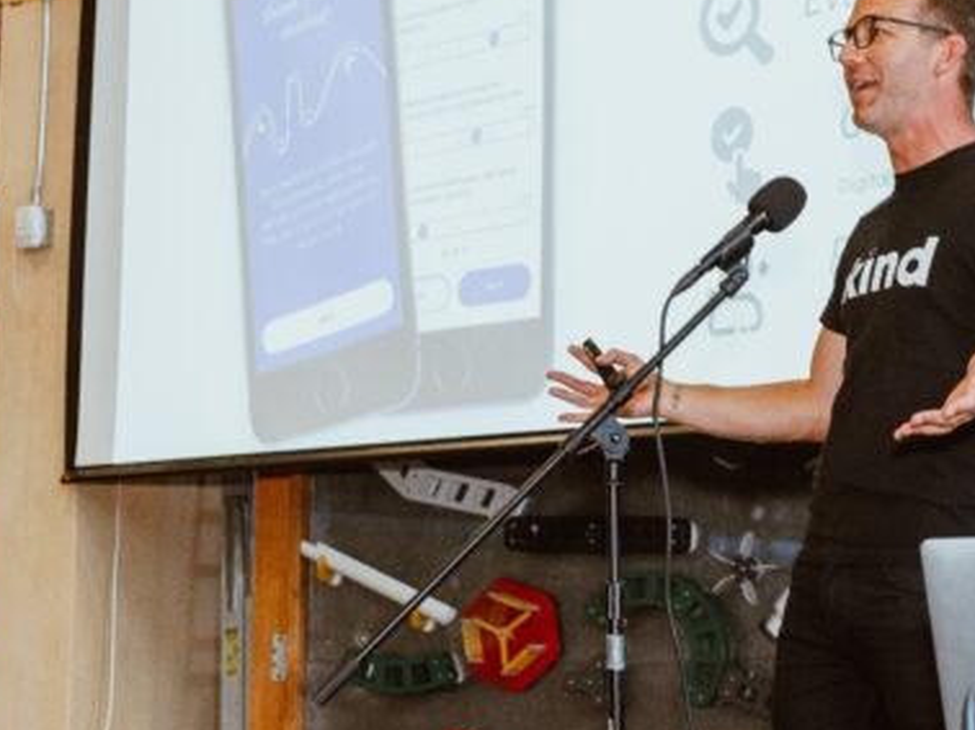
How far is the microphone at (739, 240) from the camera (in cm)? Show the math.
Edges: (792, 177), (673, 296)
True span parallel to the image plane: about 20.5 cm
Span in the image = sqrt((792 - 673)^2 + (296 - 177)^2) = 168 px
Focal length: about 2060 px
Depth = focal length * true span / span in the image = 2060 * 20.5 / 168 = 251.4 cm
